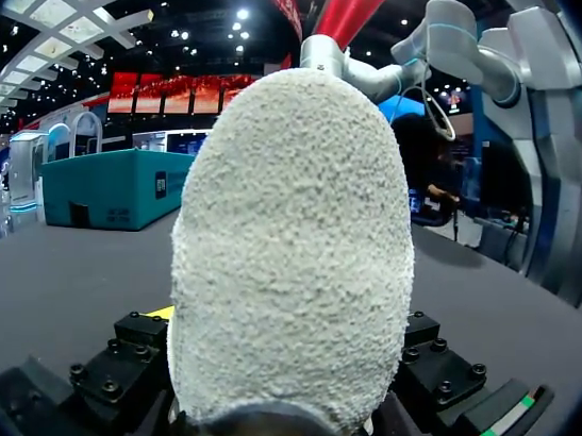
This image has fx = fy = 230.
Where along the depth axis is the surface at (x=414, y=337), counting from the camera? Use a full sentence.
The surface at (x=414, y=337) lies at roughly 2.5 inches from the camera.
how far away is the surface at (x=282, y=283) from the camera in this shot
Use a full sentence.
The surface at (x=282, y=283) lies at roughly 1.7 inches from the camera.
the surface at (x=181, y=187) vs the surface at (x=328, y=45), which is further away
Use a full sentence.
From the camera's viewpoint, the farther of the surface at (x=181, y=187) and the surface at (x=328, y=45) is the surface at (x=181, y=187).
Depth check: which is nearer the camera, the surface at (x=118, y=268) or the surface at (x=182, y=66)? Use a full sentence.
Looking at the surface at (x=118, y=268) and the surface at (x=182, y=66), what sits nearer the lens is the surface at (x=118, y=268).
